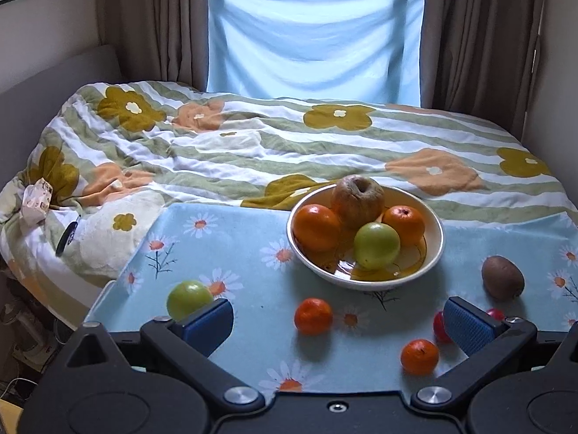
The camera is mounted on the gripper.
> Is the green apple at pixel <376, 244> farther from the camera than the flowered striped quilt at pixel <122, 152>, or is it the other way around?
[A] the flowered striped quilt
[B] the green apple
[A]
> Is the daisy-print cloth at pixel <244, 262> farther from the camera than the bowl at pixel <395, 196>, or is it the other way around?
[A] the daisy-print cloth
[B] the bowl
[B]
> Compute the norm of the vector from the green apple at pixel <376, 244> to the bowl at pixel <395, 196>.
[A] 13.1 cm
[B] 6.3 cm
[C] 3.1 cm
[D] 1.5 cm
[A]
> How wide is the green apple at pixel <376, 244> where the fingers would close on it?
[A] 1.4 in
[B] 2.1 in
[B]
